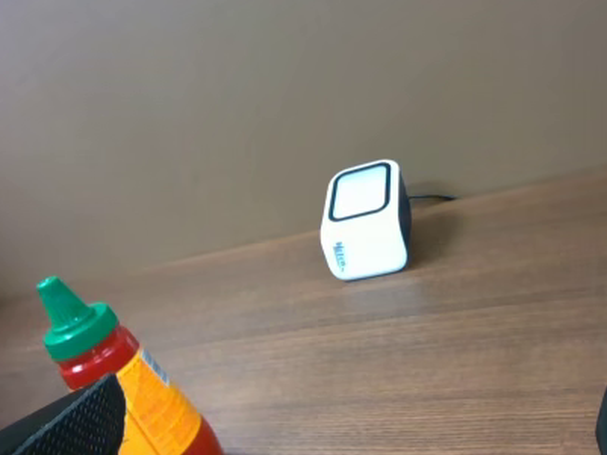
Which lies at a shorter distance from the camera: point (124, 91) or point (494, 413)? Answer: Point (494, 413).
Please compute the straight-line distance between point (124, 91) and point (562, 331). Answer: 62.6 cm.
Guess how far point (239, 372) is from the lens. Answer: 47.1 cm.
